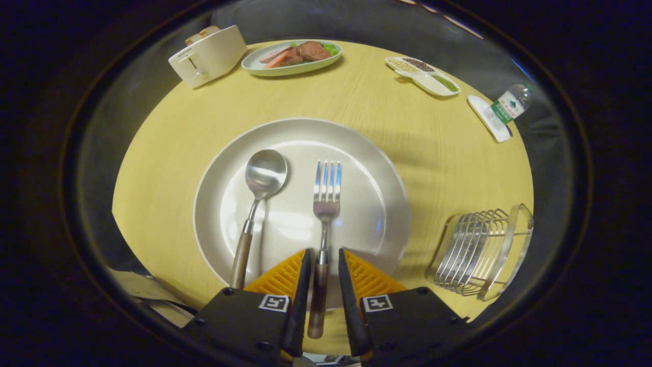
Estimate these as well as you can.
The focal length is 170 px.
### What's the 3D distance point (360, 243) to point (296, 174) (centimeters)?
10.2

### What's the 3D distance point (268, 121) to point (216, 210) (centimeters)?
14.6

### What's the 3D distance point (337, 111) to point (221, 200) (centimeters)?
19.2

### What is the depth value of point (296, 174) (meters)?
0.169

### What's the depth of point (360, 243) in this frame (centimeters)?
15.1

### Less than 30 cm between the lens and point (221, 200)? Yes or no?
Yes.

